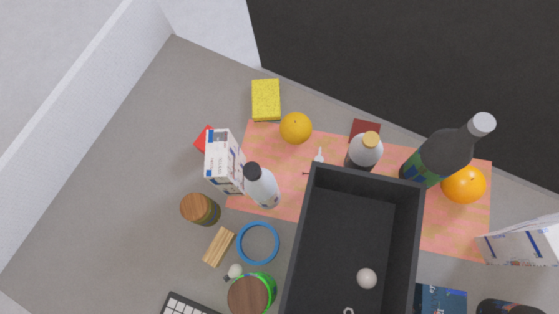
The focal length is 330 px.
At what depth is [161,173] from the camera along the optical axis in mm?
788

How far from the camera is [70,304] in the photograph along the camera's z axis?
0.71 meters

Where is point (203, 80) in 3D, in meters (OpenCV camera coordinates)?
(-0.198, -0.201, 0.856)

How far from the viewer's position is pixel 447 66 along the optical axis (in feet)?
3.35

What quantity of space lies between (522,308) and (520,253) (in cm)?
8.8

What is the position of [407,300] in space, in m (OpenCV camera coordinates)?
(0.199, 0.223, 0.509)

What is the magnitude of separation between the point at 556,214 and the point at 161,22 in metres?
0.98

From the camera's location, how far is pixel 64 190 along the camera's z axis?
795 mm

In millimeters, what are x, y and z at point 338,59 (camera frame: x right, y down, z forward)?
(229, -379, 1273)

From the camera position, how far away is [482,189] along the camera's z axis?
64.8cm

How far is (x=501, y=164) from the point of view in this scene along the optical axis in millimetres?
1371

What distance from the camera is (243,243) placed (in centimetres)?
72.3

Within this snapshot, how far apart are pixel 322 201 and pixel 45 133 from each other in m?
0.61

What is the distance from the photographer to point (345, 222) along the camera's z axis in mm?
714

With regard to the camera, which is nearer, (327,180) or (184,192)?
(327,180)

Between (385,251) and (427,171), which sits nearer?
(427,171)

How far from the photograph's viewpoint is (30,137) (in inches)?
26.29

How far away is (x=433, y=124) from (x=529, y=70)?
18.89 inches

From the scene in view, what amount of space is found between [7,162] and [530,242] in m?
0.95

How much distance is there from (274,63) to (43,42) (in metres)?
1.33
